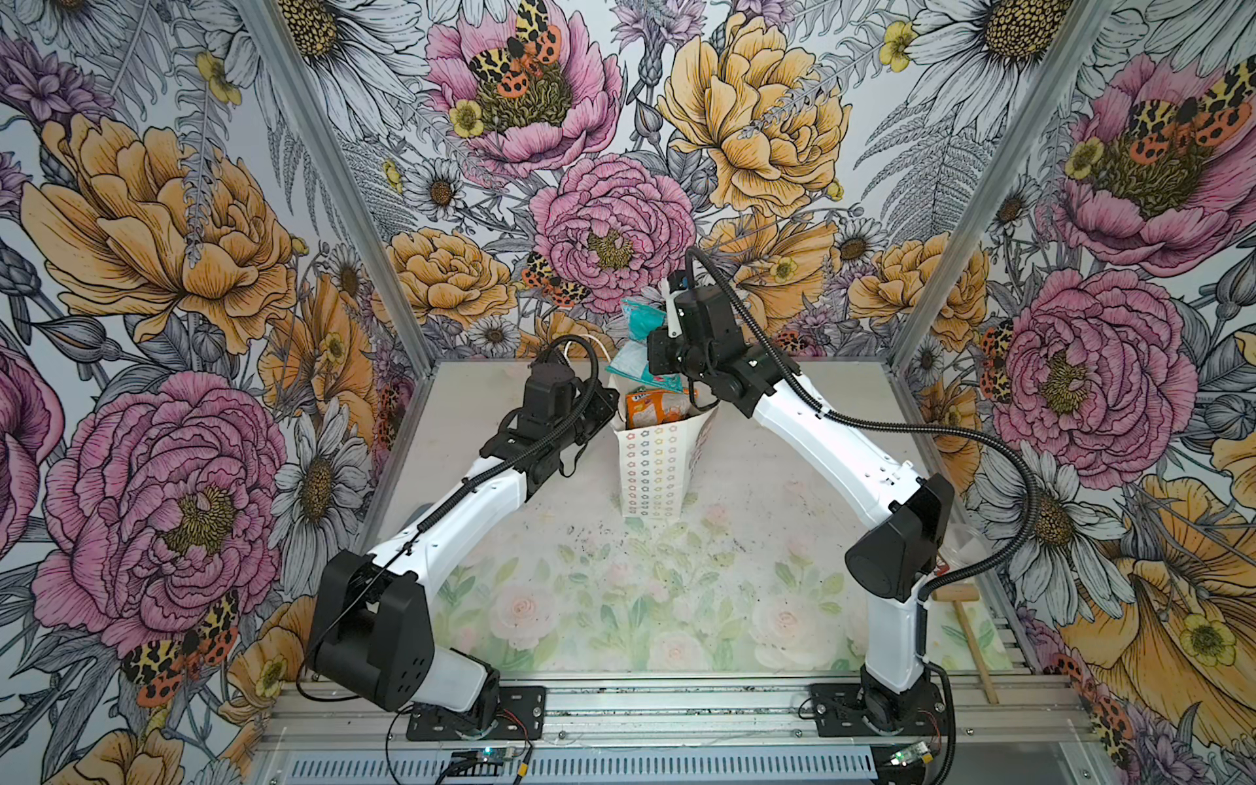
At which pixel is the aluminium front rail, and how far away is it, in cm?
(566, 734), 74.8 cm
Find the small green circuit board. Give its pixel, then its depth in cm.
(489, 761), 72.7 cm
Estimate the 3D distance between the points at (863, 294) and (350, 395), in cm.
110.9
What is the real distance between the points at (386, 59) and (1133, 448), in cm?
124.5
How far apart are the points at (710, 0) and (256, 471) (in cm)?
96.4
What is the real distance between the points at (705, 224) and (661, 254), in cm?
11.1
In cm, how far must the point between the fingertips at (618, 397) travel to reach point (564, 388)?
20.7
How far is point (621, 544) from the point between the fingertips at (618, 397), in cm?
29.1
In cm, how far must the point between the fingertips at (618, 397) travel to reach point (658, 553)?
30.7
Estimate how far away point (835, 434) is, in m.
0.531
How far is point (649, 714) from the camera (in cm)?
76.8
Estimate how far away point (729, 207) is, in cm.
97.1
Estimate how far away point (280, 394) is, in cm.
77.9
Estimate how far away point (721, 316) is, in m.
0.597
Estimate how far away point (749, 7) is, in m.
0.742
